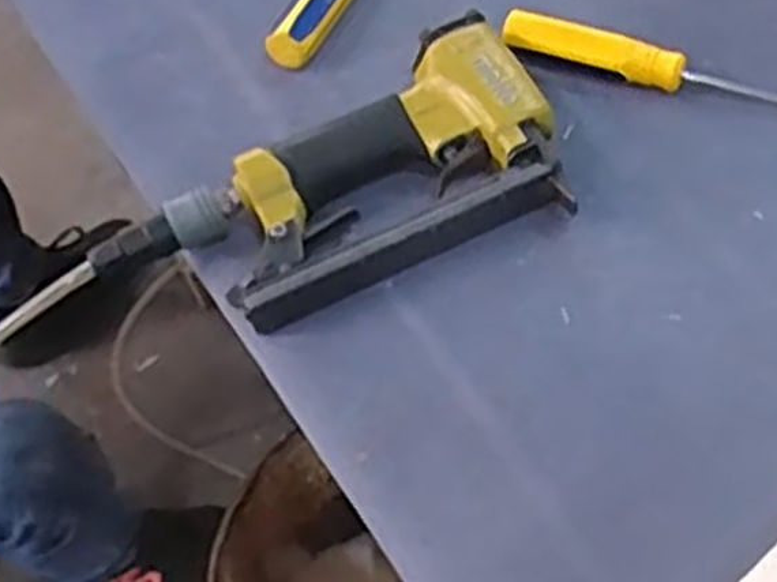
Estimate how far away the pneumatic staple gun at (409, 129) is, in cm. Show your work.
Edge pixels: (102, 272), (490, 24)
Real size ≈ 24.8 cm
Apparent size = √((490 - 102)² + (272 - 24)²) = 460 px
Focal length ≈ 1060 px
Distance = focal length × real size / apparent size = 1060 × 24.8 / 460 = 57.1 cm
